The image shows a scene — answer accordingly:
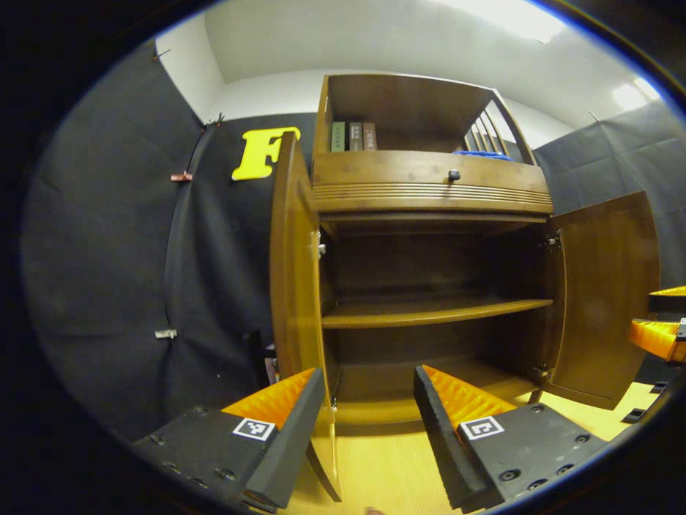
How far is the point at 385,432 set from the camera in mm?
361

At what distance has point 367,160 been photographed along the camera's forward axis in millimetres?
445

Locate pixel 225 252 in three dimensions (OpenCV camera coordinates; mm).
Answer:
(-461, -23, 838)

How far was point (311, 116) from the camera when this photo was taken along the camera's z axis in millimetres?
995

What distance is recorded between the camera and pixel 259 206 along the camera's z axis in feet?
2.90

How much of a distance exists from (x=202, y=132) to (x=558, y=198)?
6.602ft

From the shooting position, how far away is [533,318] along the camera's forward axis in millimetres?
467

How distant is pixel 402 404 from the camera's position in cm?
47.4

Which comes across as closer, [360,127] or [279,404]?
[279,404]

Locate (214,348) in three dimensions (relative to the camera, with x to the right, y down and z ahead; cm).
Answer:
(-51.6, 40.1, 76.3)

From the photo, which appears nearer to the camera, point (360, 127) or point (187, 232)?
point (360, 127)

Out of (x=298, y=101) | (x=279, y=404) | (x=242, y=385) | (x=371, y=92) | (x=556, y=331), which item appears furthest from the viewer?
(x=298, y=101)

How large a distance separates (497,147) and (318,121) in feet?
2.08

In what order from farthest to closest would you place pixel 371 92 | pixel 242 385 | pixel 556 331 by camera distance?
pixel 242 385 → pixel 371 92 → pixel 556 331

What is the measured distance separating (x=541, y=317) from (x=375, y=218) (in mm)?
525

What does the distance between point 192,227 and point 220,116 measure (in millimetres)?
767

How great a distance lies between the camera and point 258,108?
1009 mm

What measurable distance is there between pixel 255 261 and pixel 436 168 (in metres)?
0.71

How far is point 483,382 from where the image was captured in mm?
512

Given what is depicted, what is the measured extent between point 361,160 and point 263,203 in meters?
0.57

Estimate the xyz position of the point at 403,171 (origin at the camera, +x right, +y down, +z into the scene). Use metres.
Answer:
(0.120, -0.200, 0.434)

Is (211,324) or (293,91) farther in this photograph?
(293,91)

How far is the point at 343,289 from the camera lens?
2.466ft
